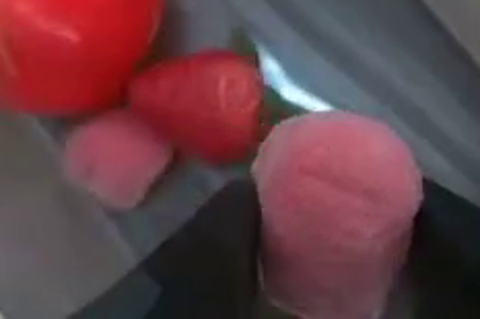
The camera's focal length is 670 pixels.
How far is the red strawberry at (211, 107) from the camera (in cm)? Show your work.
Physical size ~ 3.7 cm
Edge pixels: (130, 107), (262, 107)
Size in the image = 262 - 130 = 132 px
Distance from the camera = focal length * physical size / size in the image = 670 * 3.7 / 132 = 18.8 cm
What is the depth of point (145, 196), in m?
0.213
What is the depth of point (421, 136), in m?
0.214
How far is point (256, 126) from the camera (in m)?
0.189
